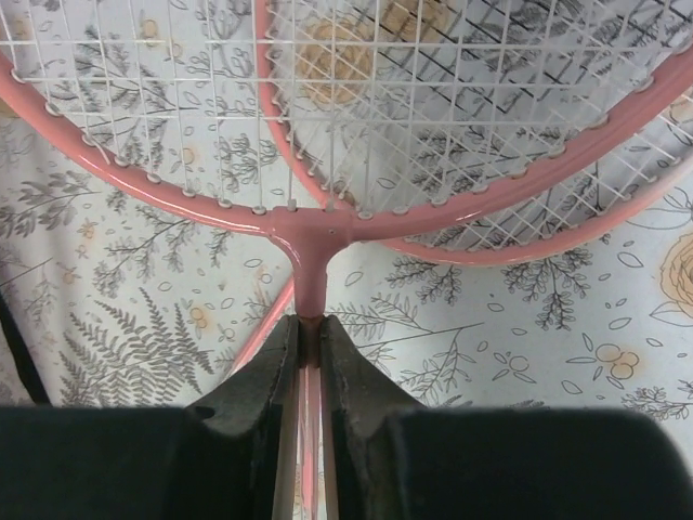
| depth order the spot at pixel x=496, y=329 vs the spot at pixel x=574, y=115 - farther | The spot at pixel x=496, y=329. |
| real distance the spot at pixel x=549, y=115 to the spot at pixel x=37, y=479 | 20.9 centimetres. |
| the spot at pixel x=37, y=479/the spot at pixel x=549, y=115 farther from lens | The spot at pixel x=549, y=115. |
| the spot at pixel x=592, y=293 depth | 20.7 centimetres. |
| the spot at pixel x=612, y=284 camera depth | 20.4 centimetres. |
